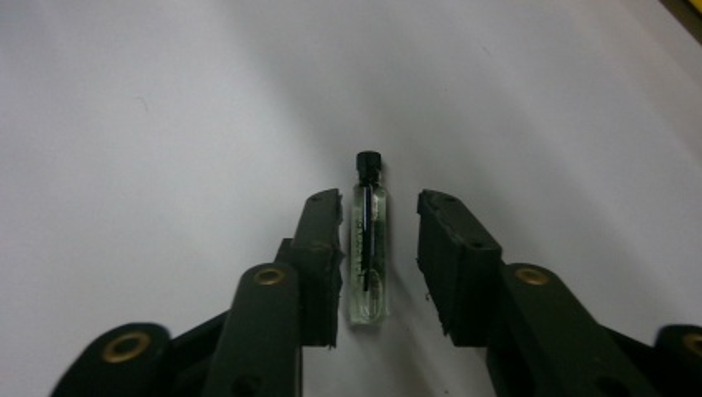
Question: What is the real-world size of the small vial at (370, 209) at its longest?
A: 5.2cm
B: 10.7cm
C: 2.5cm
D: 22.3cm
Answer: A

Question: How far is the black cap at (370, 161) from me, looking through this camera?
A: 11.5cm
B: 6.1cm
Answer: A

